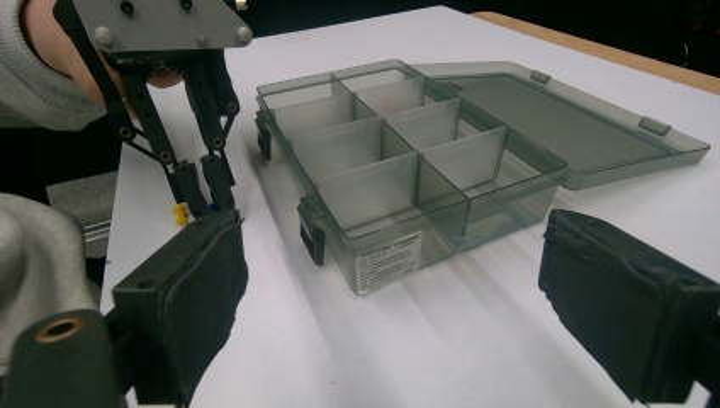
[request] How far are the box @ x=408, y=170 and pixel x=421, y=271 from each other? Roughly is fine. Reply in plain English.
[reply] Measured in 3D, the distance from the box @ x=408, y=170 to pixel x=421, y=271 is 6 centimeters.
[request] Okay, the box @ x=408, y=170 versus pixel x=641, y=38: which one's closer to the camera? Reply in plain English.
[reply] In the comparison between the box @ x=408, y=170 and pixel x=641, y=38, the closer to the camera is the box @ x=408, y=170.
[request] how far apart pixel x=573, y=342 and pixel x=309, y=330
Roughly is fine. Reply in plain English.
[reply] The actual distance between pixel x=573, y=342 and pixel x=309, y=330 is close to 12 centimeters.
[request] So how far away from us is pixel x=573, y=342 in this picture? Roughly is fine. Reply in plain English.
[reply] The picture puts pixel x=573, y=342 at a depth of 16 centimeters.
[request] I'd like the distance from the camera to pixel x=309, y=330. Roughly is fine. Reply in plain English.
[reply] In this image, the depth of pixel x=309, y=330 is roughly 17 centimeters.
